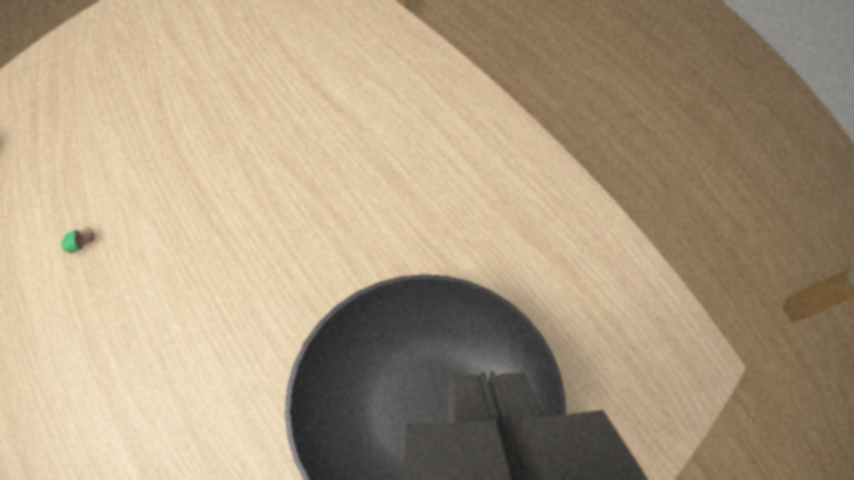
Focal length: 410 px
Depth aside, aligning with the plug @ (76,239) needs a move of thirty centimetres left and two centimetres up.
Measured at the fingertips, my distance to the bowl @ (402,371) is fifteen centimetres.
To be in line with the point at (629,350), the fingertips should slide fourteen centimetres right.
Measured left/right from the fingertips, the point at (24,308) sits thirty-six centimetres left.
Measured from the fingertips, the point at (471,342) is fifteen centimetres away.
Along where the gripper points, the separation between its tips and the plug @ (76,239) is fifteen centimetres.
